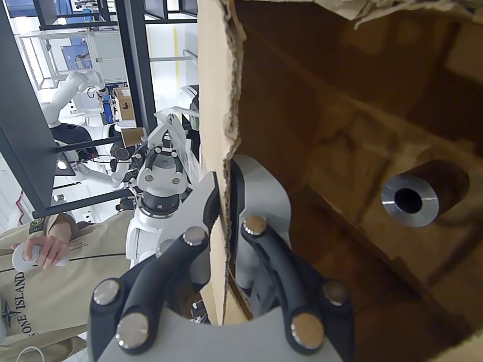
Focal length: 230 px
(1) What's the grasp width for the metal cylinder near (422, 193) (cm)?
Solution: 3.6 centimeters
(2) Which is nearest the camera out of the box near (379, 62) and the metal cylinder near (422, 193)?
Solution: The metal cylinder
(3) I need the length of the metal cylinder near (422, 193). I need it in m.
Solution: 0.066 meters
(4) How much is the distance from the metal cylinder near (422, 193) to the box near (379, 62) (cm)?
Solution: 11.8 centimeters
